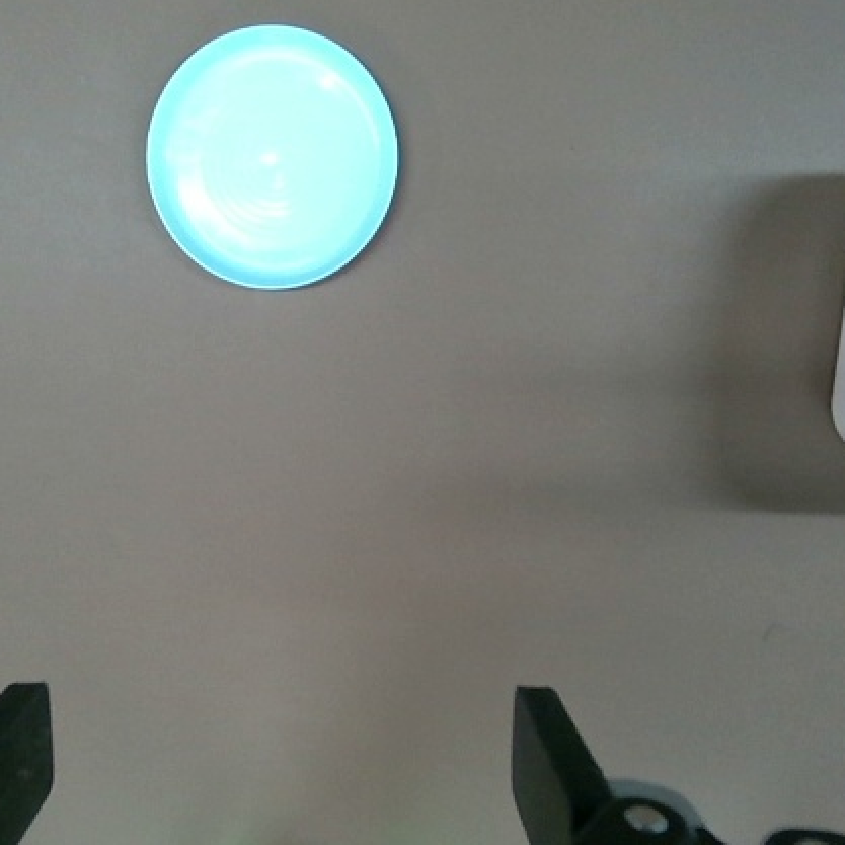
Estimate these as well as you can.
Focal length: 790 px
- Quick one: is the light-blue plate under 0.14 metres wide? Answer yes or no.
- no
